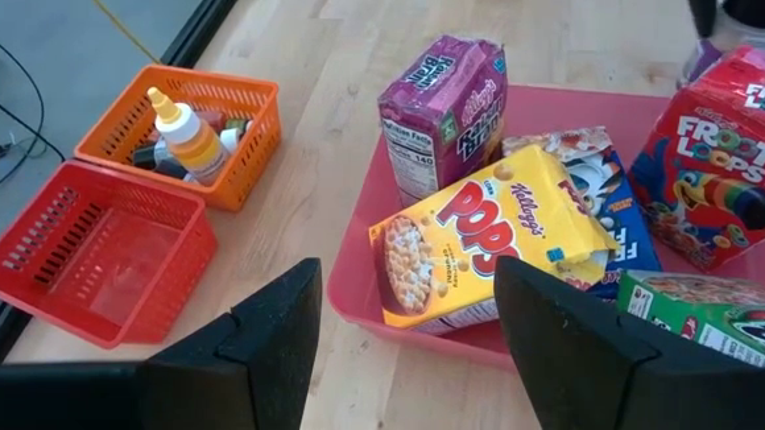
Operator: If the hand sits mid-frame, which side of it, right or left, has less room to spare because of the pink tray at x=542, y=108?
Robot: right
Operator: If I push the yellow box at x=511, y=211 from its right side, will it move away from the centre or toward the centre of the photo?
Robot: toward the centre
